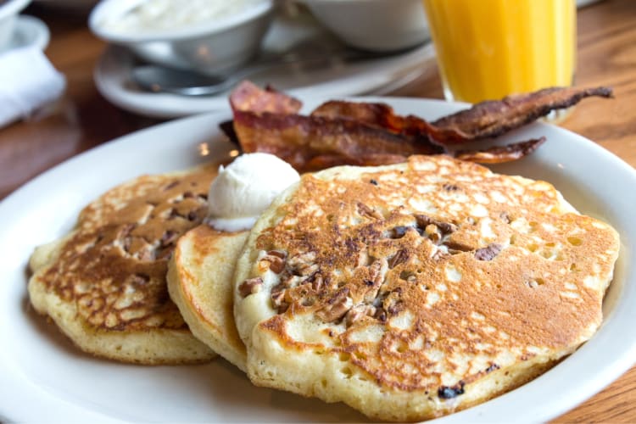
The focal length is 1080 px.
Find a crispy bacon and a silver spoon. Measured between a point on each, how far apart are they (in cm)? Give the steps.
Crispy bacon: pixel (386, 129), depth ≈ 47.9 cm
Silver spoon: pixel (226, 81), depth ≈ 61.1 cm
Offset across the image ≈ 9.0 cm
Depth offset = 61.1 - 47.9 = 13.2 cm
Total distance = sqrt(offset across the image^2 + depth offset^2) = sqrt(9.0^2 + 13.2^2) = 16.0 cm
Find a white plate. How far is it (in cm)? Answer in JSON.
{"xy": [277, 76], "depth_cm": 62.3}
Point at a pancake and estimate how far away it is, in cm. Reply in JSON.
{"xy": [417, 285], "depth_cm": 37.6}
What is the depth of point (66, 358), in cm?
42.0
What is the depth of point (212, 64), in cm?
62.6
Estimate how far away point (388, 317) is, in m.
0.368
